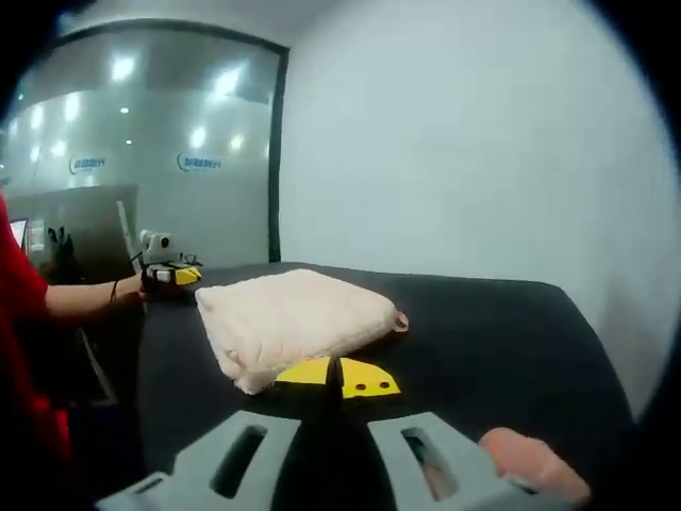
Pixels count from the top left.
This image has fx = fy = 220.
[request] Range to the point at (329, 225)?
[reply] 95.5 cm
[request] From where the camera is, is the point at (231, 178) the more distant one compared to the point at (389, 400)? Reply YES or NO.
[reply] YES
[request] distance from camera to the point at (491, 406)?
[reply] 10.0 cm
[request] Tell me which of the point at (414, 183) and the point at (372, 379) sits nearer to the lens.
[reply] the point at (372, 379)
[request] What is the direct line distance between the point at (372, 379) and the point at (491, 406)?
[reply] 9.8 cm
